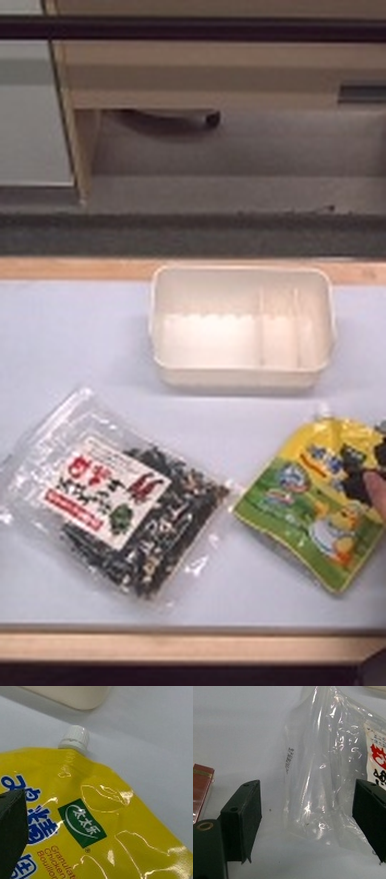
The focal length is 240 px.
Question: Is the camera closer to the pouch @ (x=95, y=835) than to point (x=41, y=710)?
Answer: yes

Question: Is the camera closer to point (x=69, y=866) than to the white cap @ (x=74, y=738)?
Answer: yes

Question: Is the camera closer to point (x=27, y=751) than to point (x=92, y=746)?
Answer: yes

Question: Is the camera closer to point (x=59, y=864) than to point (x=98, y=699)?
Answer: yes

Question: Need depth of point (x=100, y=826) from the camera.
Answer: 5.9 inches

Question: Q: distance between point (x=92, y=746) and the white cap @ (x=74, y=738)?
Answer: 1.2 inches

